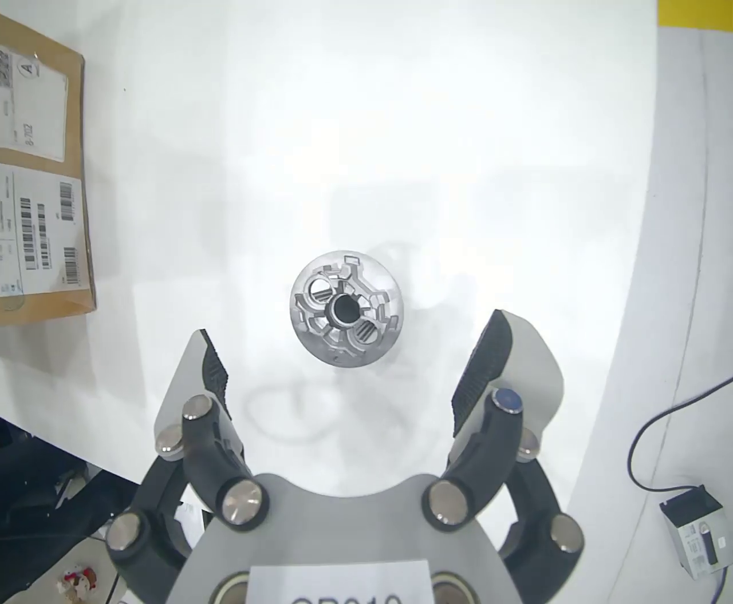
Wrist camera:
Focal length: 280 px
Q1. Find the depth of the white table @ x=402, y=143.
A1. 16.4 cm

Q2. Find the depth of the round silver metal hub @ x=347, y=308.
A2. 13.4 cm

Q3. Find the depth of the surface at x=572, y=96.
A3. 13.6 cm

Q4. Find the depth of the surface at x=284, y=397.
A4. 22.0 cm

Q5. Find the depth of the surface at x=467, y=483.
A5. 6.1 cm

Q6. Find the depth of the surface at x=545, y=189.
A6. 14.7 cm

